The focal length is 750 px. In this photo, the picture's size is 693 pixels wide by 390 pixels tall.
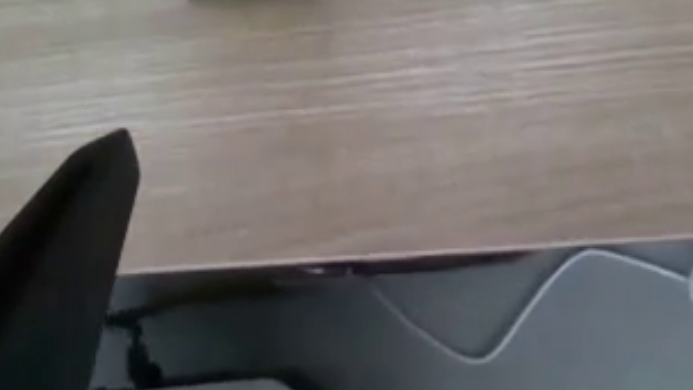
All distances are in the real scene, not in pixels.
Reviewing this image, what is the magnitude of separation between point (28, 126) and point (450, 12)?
19.9 centimetres

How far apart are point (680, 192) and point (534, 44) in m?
0.085

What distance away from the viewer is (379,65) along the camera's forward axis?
32.0 cm

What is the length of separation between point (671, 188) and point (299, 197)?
0.503 ft

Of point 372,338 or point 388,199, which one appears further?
point 372,338

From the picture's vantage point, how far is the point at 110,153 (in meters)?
0.113

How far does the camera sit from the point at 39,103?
1.140ft

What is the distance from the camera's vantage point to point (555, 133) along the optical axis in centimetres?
30.5

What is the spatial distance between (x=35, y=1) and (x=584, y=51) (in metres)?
0.253

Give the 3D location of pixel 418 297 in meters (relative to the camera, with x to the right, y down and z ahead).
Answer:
(0.100, 0.140, 1.023)

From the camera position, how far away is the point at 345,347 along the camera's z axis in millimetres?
1047

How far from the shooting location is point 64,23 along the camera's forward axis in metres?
0.350

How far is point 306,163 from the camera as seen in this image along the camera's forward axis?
0.322 metres

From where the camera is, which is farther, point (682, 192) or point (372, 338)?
point (372, 338)

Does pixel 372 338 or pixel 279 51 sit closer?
pixel 279 51

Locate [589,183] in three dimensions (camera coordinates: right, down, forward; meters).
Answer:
(0.100, -0.005, 0.301)

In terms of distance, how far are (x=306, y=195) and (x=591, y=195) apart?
4.67 inches

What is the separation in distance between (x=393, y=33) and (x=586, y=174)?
10.1 cm

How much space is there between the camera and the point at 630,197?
0.299m

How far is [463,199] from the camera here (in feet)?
1.015

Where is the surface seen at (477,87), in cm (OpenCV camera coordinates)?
(5.6, -4.6, 31.2)
